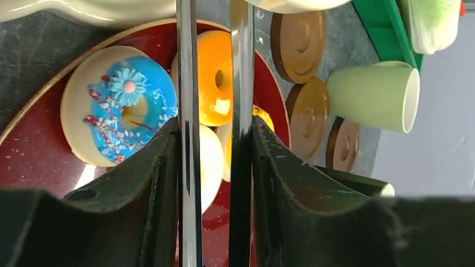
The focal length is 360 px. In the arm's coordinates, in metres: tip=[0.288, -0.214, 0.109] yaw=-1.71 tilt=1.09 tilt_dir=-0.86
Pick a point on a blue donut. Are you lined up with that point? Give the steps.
Blue donut: pixel (136, 83)
Going straight down, the gripper lands at: (120, 110)
Gap right in the picture ≈ 0.008 m
Gap up in the picture ≈ 0.013 m
Picture right, in the arm's axes = (cos(yaw), sin(yaw)) = (cos(-1.71), sin(-1.71)) = (-0.139, -0.990)
Picture up, in the arm's axes = (-sin(yaw), cos(yaw)) = (0.990, -0.139)
Move = gap right × picture right + gap up × picture up = 0.008 × (-0.139, -0.990) + 0.013 × (0.990, -0.139) = (0.012, -0.010) m
Target = tip + move = (0.288, -0.214) + (0.012, -0.010) = (0.300, -0.224) m
Distance to move = √(0.012² + (-0.010)²) = 0.016 m
Lined up (within 0.02 m)? 0.016 < 0.02, so yes
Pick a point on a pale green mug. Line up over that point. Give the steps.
Pale green mug: pixel (377, 95)
Going straight down, the gripper lands at: (120, 110)
Gap right in the picture ≈ 0.339 m
Gap up in the picture ≈ -0.034 m (as if seen from straight overhead; perspective puts the point's pixel above the landing spot)
Picture right, in the arm's axes = (cos(yaw), sin(yaw)) = (cos(-1.71), sin(-1.71)) = (-0.139, -0.990)
Picture up, in the arm's axes = (-sin(yaw), cos(yaw)) = (0.990, -0.139)
Move = gap right × picture right + gap up × picture up = 0.339 × (-0.139, -0.990) + (-0.034) × (0.990, -0.139) = (-0.081, -0.331) m
Target = tip + move = (0.288, -0.214) + (-0.081, -0.331) = (0.207, -0.545) m
Distance to move = √((-0.081)² + (-0.331)²) = 0.341 m
Lined up to begin with (within 0.02 m)? 0.341 ≥ 0.02, so no
